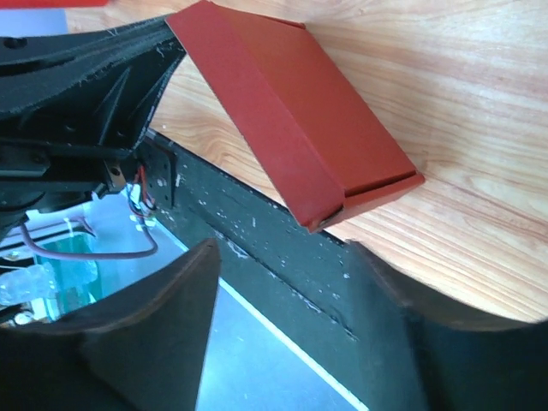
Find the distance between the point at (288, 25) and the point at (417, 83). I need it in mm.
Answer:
87 millimeters.
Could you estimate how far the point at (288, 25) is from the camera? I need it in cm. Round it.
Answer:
22 centimeters.
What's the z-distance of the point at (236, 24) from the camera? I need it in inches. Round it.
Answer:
7 inches.
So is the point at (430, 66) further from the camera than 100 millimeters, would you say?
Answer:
Yep.
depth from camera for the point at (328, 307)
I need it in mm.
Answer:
286 millimeters.
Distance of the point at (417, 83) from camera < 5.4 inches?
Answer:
Nope.
